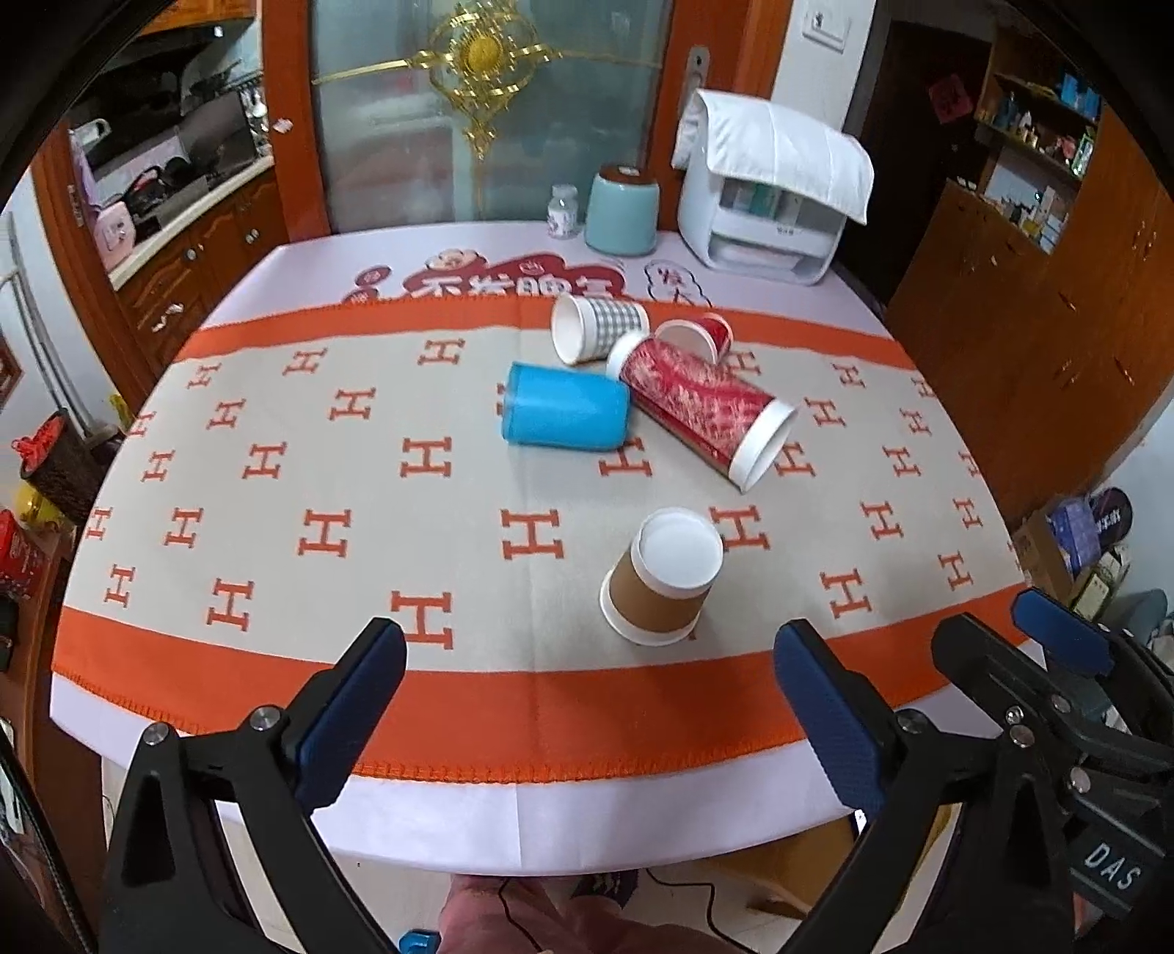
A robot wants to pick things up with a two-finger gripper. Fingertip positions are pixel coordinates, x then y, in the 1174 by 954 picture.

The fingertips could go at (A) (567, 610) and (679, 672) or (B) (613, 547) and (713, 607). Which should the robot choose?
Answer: B

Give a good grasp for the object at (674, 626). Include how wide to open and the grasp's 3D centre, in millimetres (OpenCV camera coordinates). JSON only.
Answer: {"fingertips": [[613, 545], [715, 606]], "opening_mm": 81, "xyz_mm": [54, 52, 297]}

